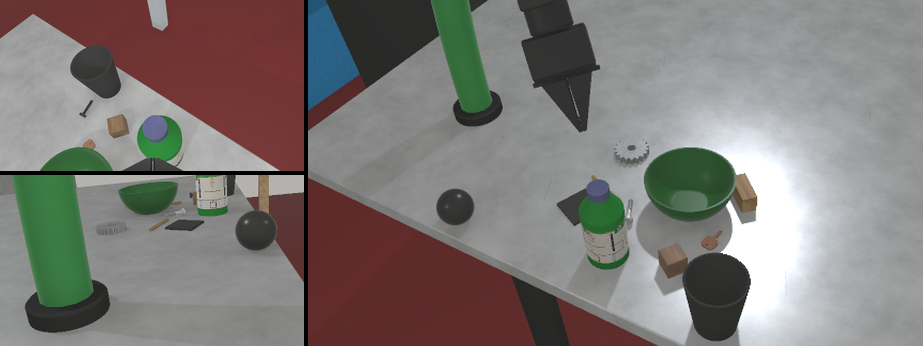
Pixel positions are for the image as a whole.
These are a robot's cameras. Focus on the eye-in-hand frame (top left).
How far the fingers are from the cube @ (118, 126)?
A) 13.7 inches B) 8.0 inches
B)
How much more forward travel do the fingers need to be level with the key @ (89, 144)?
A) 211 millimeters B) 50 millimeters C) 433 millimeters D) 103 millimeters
A)
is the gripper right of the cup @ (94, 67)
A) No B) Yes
B)
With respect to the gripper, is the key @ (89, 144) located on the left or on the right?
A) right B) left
B)
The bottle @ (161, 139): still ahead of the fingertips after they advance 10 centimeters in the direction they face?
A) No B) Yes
A)
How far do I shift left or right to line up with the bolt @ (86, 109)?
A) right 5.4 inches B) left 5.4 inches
B)
